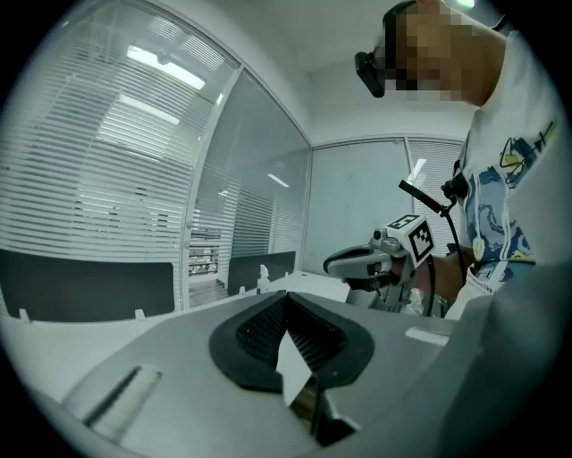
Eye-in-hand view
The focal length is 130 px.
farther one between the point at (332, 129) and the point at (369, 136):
the point at (332, 129)
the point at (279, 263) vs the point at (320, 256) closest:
the point at (279, 263)
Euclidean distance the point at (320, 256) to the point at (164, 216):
139.3 centimeters
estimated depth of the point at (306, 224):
156.1 centimeters
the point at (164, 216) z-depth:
48.3 centimeters
